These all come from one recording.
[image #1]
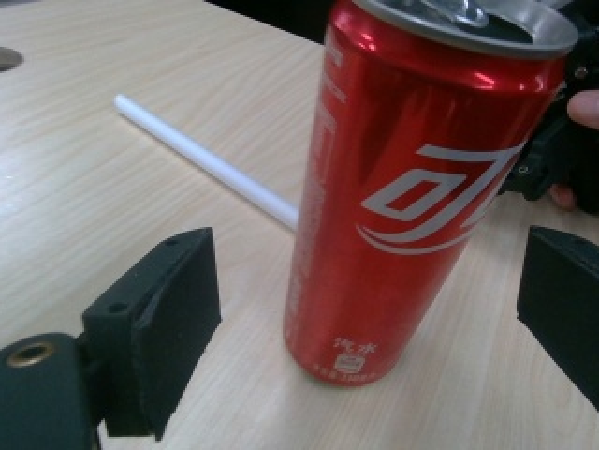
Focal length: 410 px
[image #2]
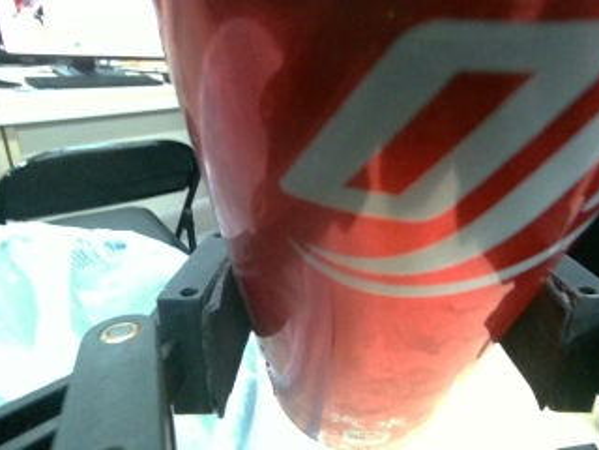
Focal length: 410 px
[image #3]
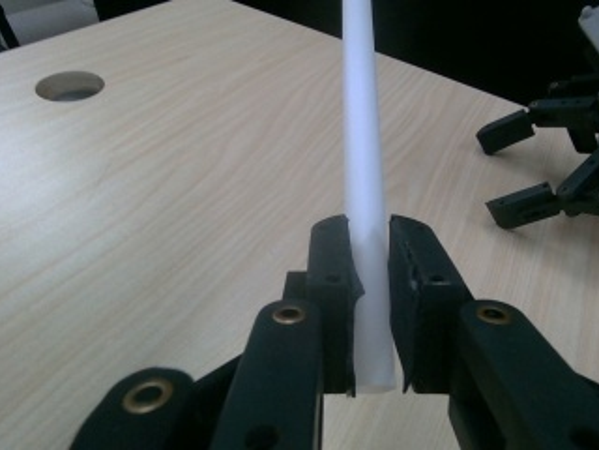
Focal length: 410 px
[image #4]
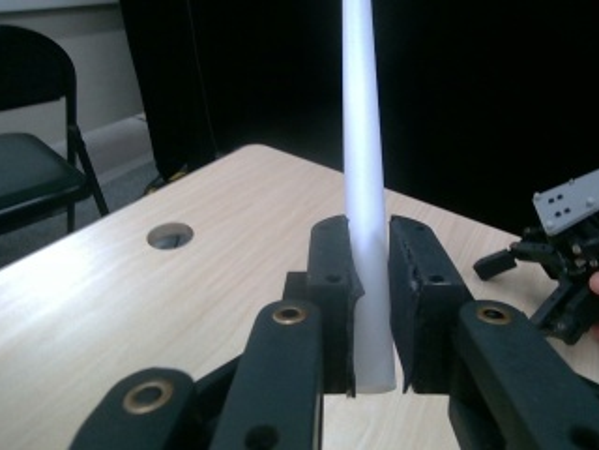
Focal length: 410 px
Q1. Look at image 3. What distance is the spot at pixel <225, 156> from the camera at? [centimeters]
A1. about 29.2 cm

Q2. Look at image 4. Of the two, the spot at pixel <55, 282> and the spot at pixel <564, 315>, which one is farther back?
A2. the spot at pixel <55, 282>

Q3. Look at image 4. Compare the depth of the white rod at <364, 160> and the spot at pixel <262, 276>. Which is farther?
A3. the spot at pixel <262, 276>

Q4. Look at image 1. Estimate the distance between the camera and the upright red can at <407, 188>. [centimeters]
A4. about 9.6 cm

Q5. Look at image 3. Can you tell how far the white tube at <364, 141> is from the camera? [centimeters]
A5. about 11.4 cm

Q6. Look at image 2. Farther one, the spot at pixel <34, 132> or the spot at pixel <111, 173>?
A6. the spot at pixel <34, 132>

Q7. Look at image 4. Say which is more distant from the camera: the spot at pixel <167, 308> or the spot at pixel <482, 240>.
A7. the spot at pixel <482, 240>

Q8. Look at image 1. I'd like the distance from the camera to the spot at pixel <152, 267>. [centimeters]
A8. about 7.9 cm

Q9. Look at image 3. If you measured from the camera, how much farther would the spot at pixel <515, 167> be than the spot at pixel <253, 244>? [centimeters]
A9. about 7.4 cm

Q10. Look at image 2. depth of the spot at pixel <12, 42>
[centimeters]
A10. about 132.6 cm

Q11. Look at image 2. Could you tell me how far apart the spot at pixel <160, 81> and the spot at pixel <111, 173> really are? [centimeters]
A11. about 83.0 cm

